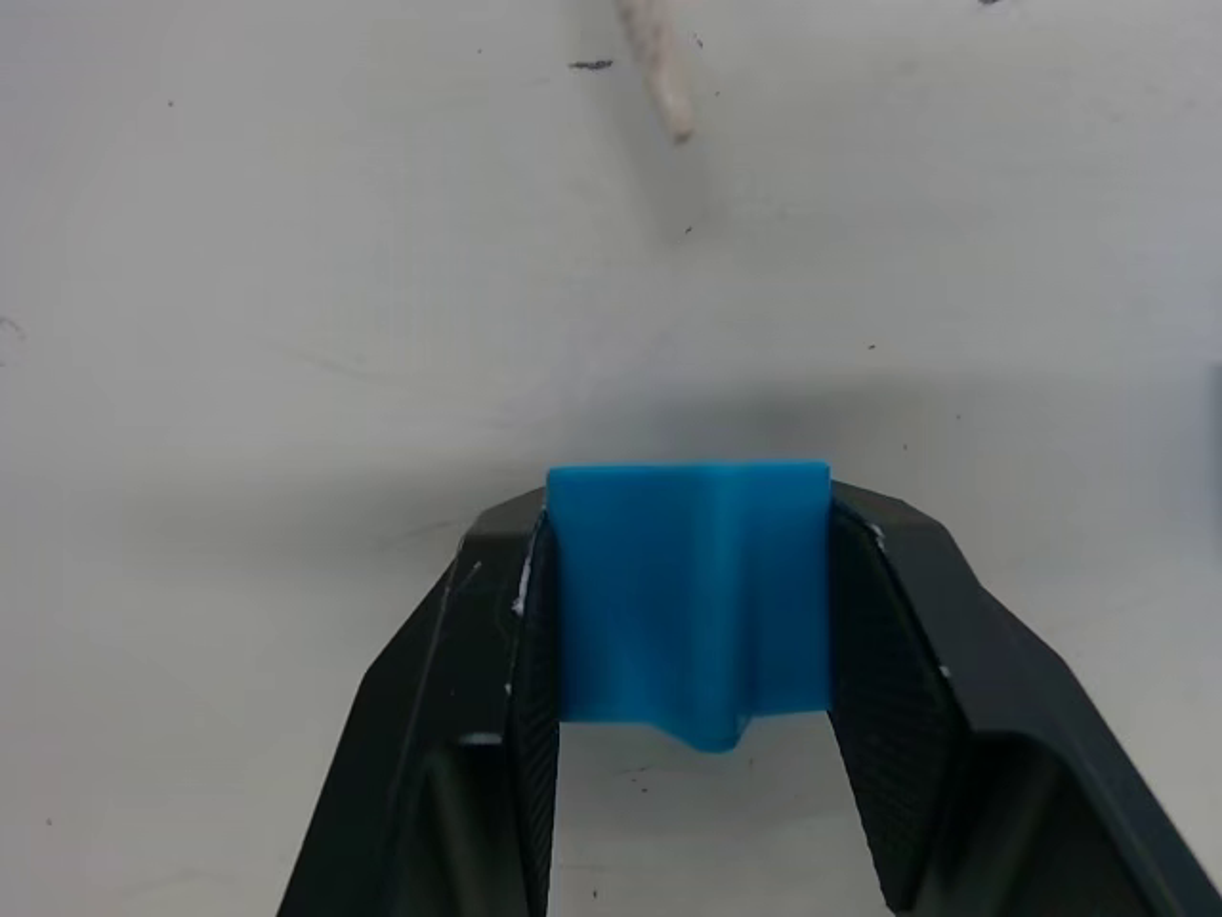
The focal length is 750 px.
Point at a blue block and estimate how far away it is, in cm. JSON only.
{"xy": [694, 564], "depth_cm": 8.0}
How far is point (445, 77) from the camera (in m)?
0.108
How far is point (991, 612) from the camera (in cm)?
6.6
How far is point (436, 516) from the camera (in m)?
0.105
